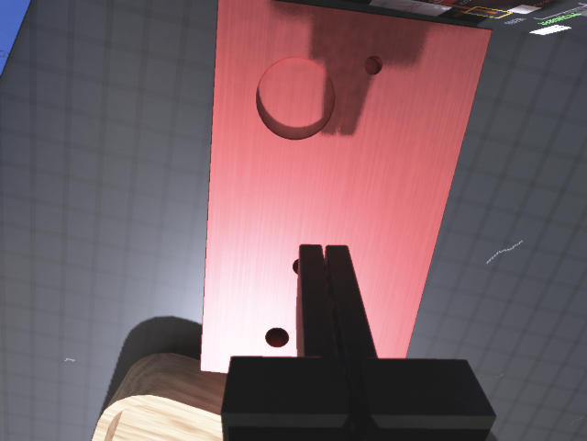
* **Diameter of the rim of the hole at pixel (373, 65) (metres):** 0.006 metres
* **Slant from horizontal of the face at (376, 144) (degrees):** 0 degrees
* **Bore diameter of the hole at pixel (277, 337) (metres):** 0.011 metres
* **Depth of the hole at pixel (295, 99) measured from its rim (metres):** 0.005 metres
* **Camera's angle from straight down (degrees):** 19 degrees
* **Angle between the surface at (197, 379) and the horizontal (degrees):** 90 degrees
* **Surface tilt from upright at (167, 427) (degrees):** 90 degrees
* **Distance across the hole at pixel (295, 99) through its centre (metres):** 0.028 metres
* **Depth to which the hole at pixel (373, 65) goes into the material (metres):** 0.009 metres
